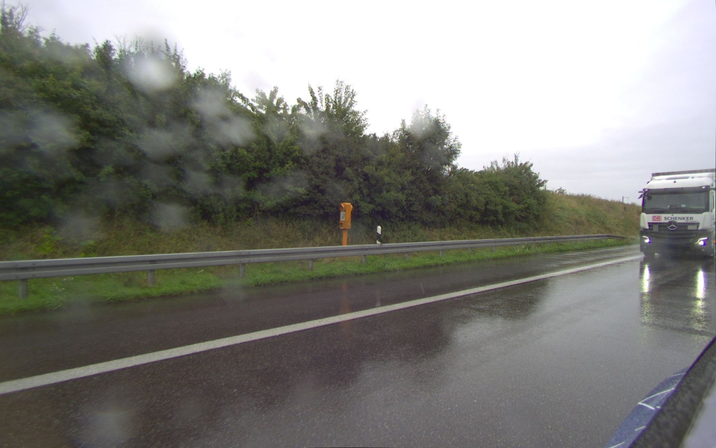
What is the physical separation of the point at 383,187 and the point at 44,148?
11.7 m

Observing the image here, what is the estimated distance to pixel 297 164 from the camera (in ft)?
47.9

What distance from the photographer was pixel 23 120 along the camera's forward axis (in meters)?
9.16

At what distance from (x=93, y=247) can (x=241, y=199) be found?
4.90 metres

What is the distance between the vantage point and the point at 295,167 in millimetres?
14450

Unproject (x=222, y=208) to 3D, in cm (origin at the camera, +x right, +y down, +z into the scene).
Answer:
(-468, -38, 1324)

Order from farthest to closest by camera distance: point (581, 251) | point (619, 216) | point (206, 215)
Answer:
point (619, 216) → point (581, 251) → point (206, 215)

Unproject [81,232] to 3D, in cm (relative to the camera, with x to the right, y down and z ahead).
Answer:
(-765, 34, 1041)

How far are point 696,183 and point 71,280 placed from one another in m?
22.3

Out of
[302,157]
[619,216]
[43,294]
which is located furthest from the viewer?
[619,216]

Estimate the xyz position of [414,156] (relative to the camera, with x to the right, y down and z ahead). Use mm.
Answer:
(3243, -3211, 19475)

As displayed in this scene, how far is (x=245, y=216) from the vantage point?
13.9 meters

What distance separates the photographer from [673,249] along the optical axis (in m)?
16.3

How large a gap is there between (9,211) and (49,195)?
1.24 m

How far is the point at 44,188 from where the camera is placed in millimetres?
10832

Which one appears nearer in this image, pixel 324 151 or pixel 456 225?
pixel 324 151

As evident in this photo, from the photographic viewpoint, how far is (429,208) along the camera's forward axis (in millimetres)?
20374

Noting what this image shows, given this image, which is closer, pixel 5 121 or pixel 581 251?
pixel 5 121

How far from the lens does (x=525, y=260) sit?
17.5 m

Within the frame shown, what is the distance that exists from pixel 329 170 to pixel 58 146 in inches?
350

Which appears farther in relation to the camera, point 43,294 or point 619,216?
point 619,216

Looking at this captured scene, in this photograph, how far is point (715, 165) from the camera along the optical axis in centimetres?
1730

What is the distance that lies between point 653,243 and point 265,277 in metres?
17.6
